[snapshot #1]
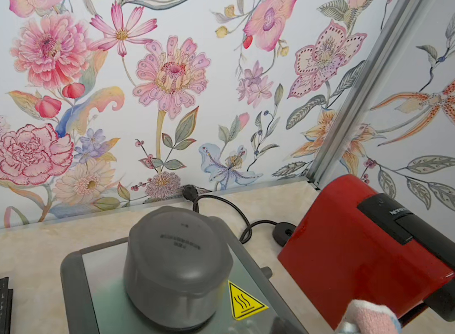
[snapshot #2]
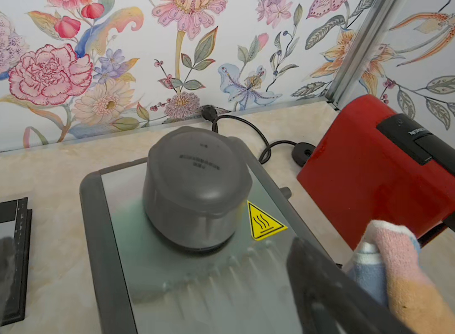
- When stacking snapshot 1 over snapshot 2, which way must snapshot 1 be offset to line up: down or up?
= up
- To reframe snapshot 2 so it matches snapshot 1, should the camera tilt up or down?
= up
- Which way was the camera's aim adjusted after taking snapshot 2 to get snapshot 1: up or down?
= up
